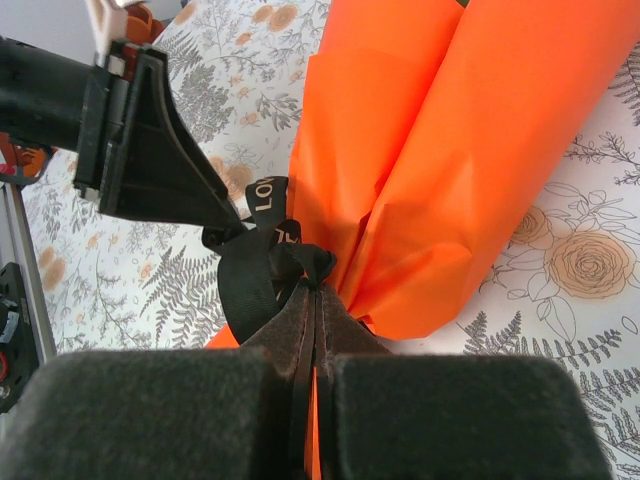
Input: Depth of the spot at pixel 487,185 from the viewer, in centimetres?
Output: Estimated at 18.9 centimeters.
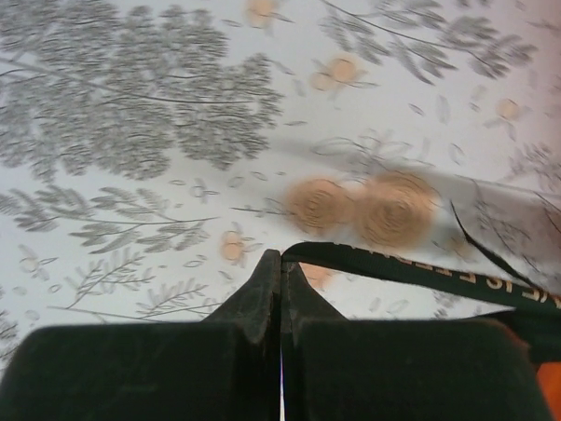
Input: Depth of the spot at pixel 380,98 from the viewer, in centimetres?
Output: Estimated at 18.3 centimeters.
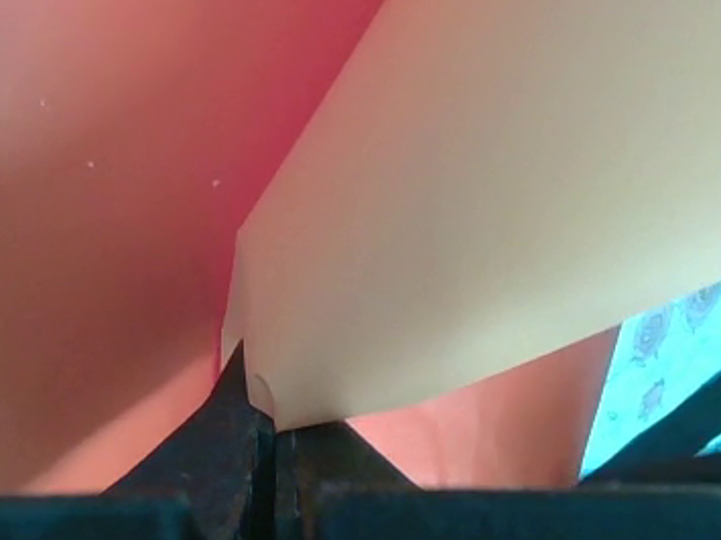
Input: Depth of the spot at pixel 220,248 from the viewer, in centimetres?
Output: Estimated at 18.6 centimeters.
